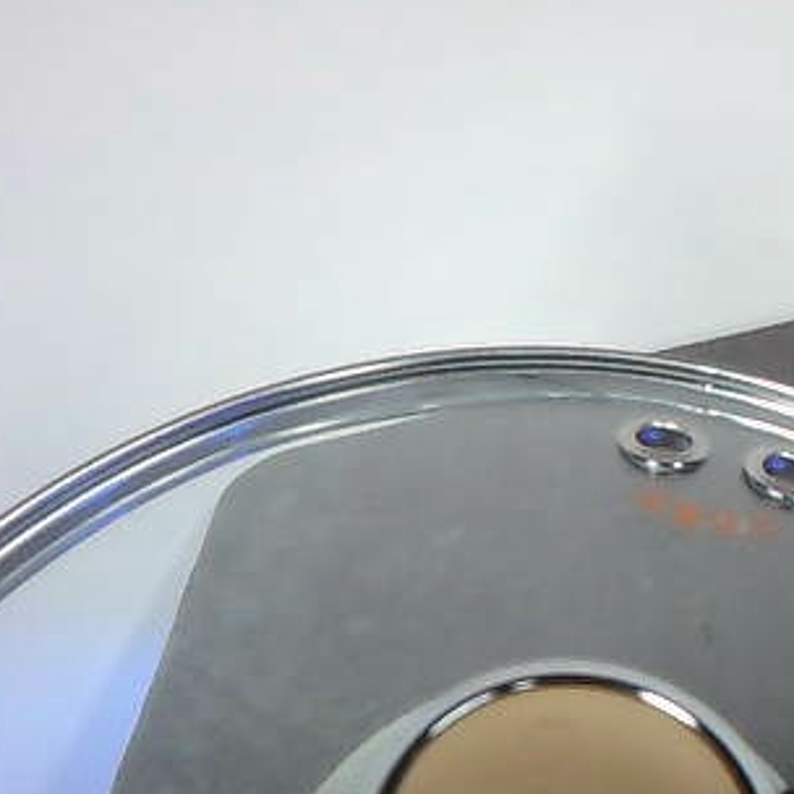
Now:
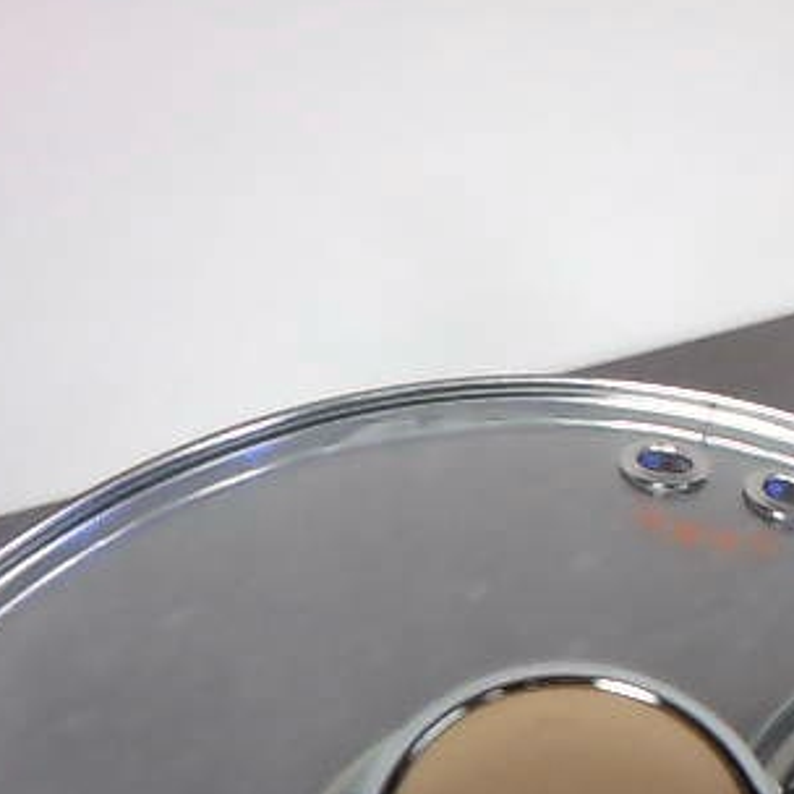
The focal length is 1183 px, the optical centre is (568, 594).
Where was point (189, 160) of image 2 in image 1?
[485, 89]
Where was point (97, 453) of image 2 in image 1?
hidden
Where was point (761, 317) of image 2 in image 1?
out of view
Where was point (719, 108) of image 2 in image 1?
out of view
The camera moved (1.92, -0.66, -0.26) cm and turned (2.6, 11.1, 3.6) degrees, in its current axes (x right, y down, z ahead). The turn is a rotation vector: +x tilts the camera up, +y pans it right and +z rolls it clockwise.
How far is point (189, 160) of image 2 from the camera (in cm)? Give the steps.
In image 1: (485, 89)
Lens distortion: small
With the camera's turn undone = (485, 89) rotated by (-2.6, -11.1, -3.6) degrees = (221, 148)
Parallax in x = 221 - 189 = 32 px
Pixels from centre = 221 - 568 = -347 px
Depth = (focal length · move right - pixels from centre · move ahead) / parallax = (1183 · 1.92 - (-347) · (-0.26)) / 32 = (2271.36 - 90.22) / 32 = 2181.14 / 32 = 68.2 cm
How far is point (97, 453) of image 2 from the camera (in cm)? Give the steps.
In image 1: hidden, so can't triangulate
Depth ≈ 80.7 cm
